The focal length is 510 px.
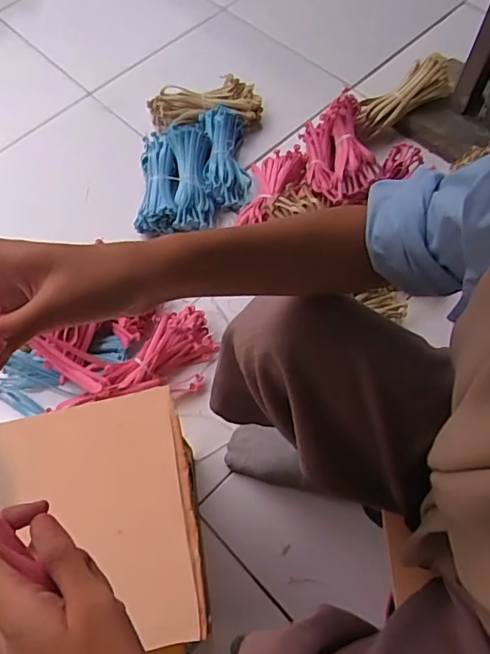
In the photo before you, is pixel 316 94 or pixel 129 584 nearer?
pixel 129 584

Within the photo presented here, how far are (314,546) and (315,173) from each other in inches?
23.17

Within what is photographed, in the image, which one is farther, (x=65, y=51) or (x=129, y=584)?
(x=65, y=51)

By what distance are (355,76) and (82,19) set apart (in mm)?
725

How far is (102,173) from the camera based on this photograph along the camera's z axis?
1.22m

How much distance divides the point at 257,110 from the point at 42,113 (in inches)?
21.15

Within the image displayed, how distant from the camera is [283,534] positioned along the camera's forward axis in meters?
0.71

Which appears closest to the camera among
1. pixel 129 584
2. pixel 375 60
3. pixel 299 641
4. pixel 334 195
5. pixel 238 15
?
pixel 299 641

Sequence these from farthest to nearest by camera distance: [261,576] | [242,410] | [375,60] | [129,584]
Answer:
[375,60] → [261,576] → [242,410] → [129,584]

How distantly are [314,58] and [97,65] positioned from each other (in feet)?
1.95

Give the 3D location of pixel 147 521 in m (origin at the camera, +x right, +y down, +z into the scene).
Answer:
(-0.092, 0.183, 0.482)

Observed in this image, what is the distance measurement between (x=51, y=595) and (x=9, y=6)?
1381 mm

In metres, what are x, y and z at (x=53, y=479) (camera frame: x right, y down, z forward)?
(-0.184, 0.146, 0.491)

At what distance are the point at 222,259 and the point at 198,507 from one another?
20.00 inches

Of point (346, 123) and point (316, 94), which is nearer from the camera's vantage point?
point (346, 123)

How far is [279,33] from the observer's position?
1171 millimetres

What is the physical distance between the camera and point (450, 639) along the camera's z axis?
1.292ft

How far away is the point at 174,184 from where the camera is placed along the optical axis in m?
0.91

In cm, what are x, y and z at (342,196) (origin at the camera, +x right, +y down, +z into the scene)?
(16.0, -21.4, 83.9)

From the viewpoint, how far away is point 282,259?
13.22 inches

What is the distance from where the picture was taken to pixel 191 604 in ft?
1.49

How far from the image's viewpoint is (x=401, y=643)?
0.39 metres

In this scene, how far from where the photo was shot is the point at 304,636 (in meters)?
0.38
